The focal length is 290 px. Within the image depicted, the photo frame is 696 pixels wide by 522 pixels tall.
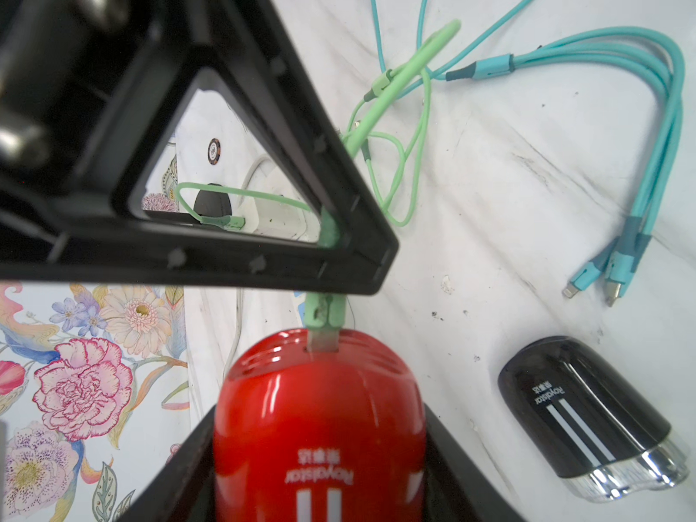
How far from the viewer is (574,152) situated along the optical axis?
0.184m

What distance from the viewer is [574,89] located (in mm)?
183

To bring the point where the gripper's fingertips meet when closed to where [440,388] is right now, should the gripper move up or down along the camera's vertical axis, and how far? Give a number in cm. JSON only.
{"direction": "down", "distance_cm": 4.4}

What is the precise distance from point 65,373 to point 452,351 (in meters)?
0.589

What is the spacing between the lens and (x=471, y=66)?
0.669 feet

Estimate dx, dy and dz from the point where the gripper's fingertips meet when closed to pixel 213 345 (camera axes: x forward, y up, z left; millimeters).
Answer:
(379, -83, 218)

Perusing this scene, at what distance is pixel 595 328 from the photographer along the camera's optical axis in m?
0.182

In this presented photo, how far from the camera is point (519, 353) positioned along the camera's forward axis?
0.187 meters

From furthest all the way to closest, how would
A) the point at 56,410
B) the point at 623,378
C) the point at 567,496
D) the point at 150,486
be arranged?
1. the point at 56,410
2. the point at 567,496
3. the point at 623,378
4. the point at 150,486

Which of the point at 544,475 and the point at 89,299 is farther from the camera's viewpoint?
the point at 89,299

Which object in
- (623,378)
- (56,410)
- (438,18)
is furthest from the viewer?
(56,410)

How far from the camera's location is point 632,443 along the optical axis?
15.0 cm

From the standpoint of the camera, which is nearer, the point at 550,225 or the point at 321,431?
the point at 321,431

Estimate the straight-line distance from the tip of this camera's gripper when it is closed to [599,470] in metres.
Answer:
0.148

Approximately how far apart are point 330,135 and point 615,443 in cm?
19.0

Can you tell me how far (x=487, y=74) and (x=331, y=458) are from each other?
0.760ft

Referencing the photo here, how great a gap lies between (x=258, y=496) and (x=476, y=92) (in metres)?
0.247

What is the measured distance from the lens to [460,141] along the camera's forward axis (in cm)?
22.3

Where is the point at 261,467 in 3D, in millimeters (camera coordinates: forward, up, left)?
(63, -42, 19)

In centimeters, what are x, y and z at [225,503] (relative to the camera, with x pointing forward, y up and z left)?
(6.6, -5.2, 2.9)

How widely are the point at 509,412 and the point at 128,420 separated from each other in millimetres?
603

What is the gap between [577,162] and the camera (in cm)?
18.3

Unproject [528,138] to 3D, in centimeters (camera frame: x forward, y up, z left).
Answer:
(19.7, 7.4, -11.4)

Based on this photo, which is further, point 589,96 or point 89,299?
point 89,299

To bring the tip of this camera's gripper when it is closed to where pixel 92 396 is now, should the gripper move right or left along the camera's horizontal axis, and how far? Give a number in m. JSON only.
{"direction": "left", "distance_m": 0.426}

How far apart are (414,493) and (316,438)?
0.029 meters

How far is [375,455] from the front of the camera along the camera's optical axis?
2.61 inches
